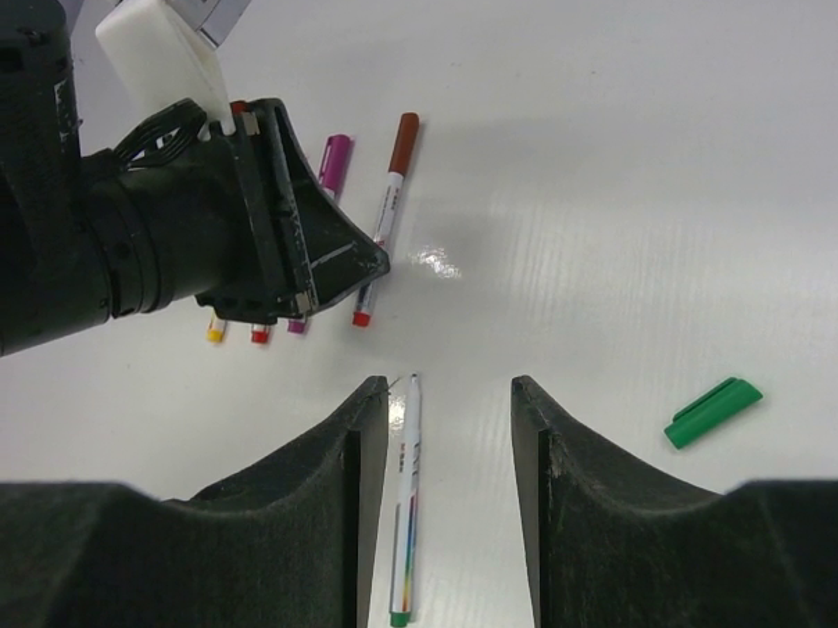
- From the camera's view, which way should the gripper move to get away from the green cap at pixel [731, 395]: right or left?
- left
- Which direction, right or left, would the green cap at pixel [731, 395] travel in this view if relocated to the gripper's other side?
- left
